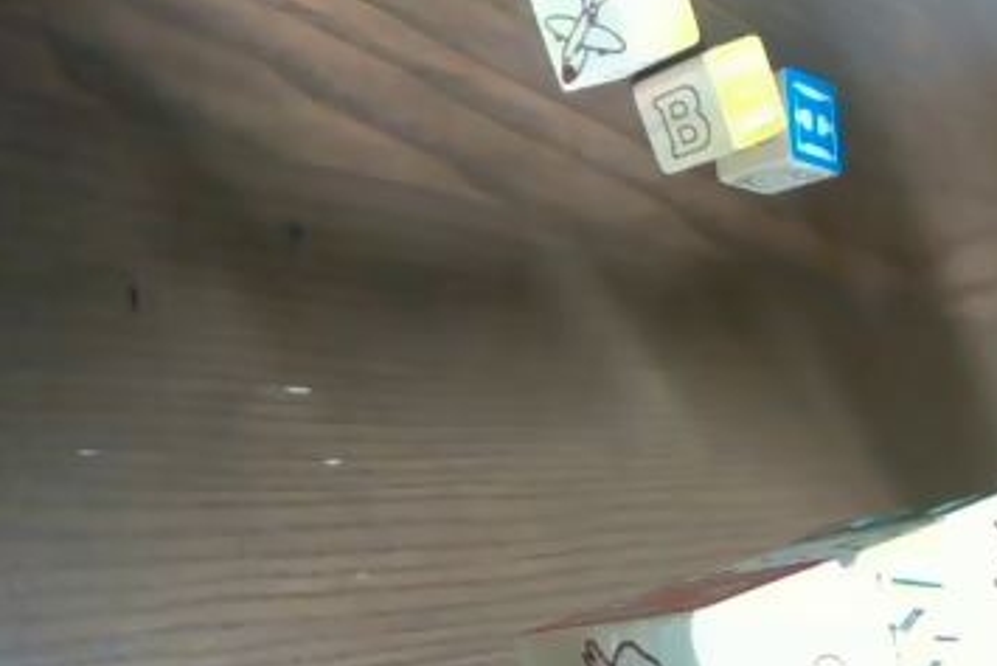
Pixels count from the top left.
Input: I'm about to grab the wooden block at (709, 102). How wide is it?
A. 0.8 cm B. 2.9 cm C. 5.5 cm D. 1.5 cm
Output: B. 2.9 cm
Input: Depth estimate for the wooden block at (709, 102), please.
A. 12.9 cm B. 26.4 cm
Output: B. 26.4 cm
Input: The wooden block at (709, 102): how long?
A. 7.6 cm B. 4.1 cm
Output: B. 4.1 cm
